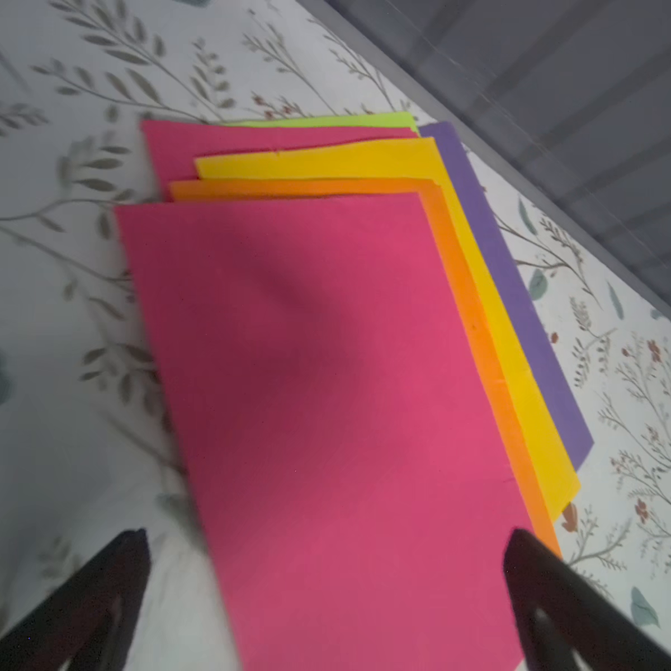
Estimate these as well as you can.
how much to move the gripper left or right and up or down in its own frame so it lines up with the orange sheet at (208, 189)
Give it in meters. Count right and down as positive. [-0.044, -0.069]
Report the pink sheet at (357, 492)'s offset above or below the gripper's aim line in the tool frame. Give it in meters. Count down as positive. 0.033
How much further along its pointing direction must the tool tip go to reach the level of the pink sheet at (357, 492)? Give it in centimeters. 4.5
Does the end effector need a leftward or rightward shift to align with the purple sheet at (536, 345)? right
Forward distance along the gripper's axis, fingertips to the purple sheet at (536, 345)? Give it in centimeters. 14.0
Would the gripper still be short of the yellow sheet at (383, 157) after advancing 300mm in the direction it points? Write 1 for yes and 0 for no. 0
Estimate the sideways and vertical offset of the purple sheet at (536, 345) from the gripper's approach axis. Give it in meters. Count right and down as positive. [0.131, 0.021]
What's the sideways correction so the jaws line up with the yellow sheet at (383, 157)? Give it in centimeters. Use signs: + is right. 3.3
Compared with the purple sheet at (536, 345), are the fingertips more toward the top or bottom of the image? bottom
